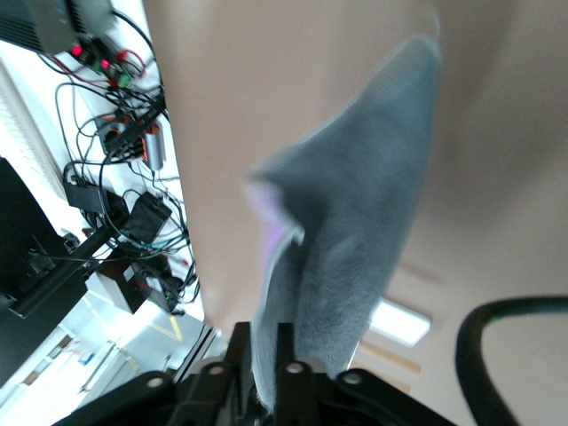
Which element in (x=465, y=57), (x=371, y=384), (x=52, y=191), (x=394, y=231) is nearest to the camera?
(x=371, y=384)

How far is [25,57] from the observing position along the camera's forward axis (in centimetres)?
68.1

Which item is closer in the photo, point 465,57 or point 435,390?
point 465,57

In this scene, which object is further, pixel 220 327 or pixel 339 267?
pixel 220 327

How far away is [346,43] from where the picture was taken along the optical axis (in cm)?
40.2

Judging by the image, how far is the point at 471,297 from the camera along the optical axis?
58.1cm

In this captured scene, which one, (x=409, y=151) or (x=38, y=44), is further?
(x=38, y=44)

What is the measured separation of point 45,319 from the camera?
3.240ft

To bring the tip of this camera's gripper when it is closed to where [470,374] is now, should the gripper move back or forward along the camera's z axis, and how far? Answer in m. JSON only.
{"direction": "back", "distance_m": 0.044}

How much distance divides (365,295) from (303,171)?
0.087 meters

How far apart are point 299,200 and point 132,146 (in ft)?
1.972

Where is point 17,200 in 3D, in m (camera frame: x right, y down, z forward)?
(-0.633, -0.034, 0.800)

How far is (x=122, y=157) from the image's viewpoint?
727 mm

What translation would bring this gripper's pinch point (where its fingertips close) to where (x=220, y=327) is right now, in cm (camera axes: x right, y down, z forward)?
(-21.9, 33.7, 103.4)

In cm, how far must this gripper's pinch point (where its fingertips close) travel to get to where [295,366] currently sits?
4.9

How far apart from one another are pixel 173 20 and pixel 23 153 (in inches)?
27.79

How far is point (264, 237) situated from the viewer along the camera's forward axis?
73.2cm

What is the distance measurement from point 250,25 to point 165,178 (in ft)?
1.399

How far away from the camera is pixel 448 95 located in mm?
391

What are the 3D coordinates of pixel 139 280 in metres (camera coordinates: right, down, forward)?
(-0.498, 0.226, 1.163)

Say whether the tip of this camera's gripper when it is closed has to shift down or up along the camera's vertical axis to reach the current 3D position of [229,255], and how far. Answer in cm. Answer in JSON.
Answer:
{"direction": "down", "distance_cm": 4.0}

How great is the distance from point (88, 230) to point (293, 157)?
1119mm

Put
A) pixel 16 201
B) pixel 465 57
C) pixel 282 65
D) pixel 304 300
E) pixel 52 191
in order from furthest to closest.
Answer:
pixel 52 191, pixel 16 201, pixel 282 65, pixel 465 57, pixel 304 300

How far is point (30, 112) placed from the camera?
2.656 feet

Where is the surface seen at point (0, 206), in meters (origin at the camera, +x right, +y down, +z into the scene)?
(-0.645, -0.018, 0.767)

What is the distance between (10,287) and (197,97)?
28.24 inches

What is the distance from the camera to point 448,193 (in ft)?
1.556
